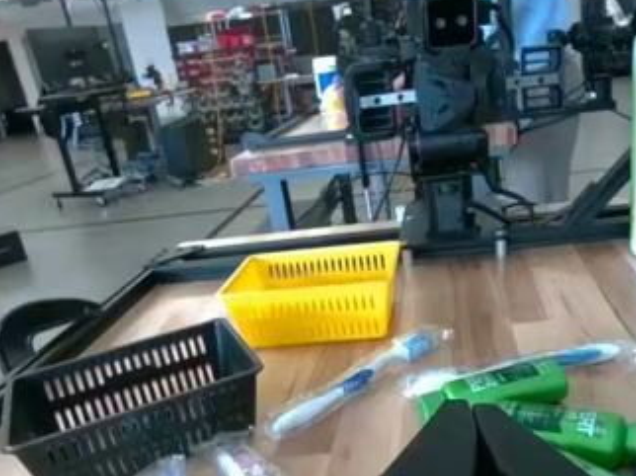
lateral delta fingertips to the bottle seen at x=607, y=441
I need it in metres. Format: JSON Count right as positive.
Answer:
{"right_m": 0.097}
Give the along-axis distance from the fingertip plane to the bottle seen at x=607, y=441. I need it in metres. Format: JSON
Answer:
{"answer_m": 0.215}
